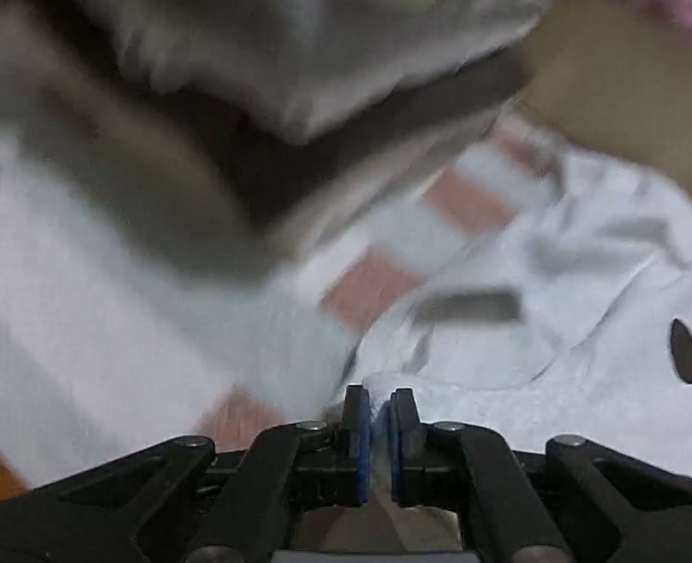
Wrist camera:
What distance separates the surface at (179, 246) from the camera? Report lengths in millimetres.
282 millimetres.
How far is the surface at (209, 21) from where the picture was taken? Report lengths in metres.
0.198 metres.
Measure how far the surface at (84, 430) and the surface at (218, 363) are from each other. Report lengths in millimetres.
71 millimetres.
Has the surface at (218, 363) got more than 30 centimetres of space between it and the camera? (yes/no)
No.
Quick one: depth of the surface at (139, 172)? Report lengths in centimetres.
30.1 centimetres.
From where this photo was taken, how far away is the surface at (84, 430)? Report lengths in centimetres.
20.2 centimetres.
